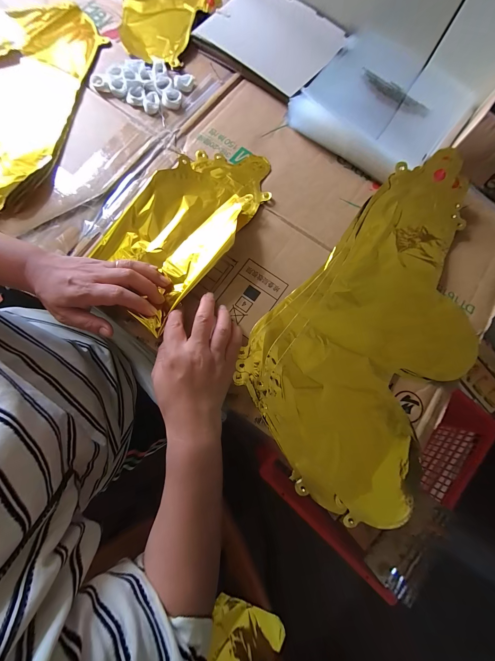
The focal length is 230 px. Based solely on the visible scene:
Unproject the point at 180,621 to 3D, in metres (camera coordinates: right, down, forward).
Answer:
(-0.058, 0.253, 0.202)

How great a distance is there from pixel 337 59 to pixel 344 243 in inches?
12.97

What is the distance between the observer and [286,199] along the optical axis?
0.333m

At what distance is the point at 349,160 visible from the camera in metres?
0.352

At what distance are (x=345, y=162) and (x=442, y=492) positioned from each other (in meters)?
0.731

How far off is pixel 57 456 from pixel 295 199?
0.417 m

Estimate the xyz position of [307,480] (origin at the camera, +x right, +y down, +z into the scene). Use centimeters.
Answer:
(6.9, 17.1, 26.5)

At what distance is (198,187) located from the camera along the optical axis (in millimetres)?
323

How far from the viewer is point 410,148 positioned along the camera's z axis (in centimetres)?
39.3

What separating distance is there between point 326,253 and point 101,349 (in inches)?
15.17

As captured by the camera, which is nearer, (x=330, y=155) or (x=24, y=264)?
(x=24, y=264)

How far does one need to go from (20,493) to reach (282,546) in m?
1.187

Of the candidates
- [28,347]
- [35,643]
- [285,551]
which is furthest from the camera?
[285,551]

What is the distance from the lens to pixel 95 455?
1.005ft

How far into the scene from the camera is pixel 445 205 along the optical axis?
1.056 ft

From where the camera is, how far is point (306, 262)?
0.313m

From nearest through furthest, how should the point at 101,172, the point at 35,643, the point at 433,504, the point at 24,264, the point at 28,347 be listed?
the point at 35,643 → the point at 24,264 → the point at 28,347 → the point at 101,172 → the point at 433,504

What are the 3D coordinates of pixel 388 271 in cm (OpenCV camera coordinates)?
(18.6, -7.8, 30.7)

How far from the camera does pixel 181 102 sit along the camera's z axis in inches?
14.28

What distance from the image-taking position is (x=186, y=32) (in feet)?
1.258

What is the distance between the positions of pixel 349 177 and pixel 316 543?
4.363ft

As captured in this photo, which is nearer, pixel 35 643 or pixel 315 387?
pixel 35 643

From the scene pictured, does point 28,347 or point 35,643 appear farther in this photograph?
point 28,347
